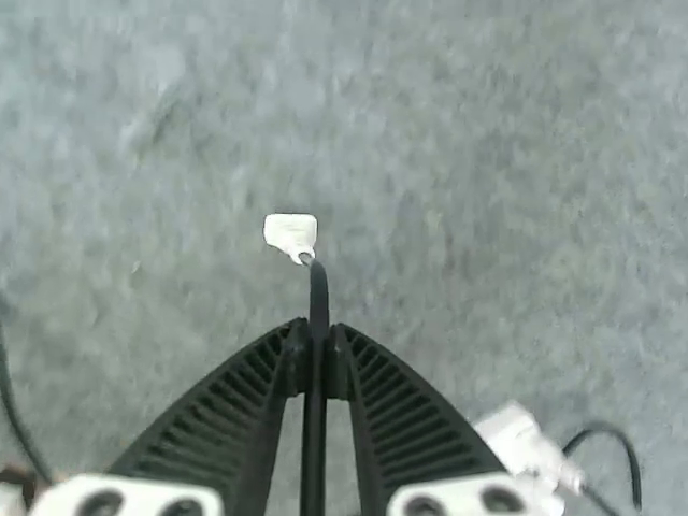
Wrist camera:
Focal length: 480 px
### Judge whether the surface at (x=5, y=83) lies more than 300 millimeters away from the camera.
no

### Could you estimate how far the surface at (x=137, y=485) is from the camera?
73 millimeters

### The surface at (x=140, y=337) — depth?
237 millimeters

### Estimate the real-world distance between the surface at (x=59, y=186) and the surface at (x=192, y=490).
194 millimeters

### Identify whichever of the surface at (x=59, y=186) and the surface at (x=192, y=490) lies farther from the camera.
the surface at (x=59, y=186)

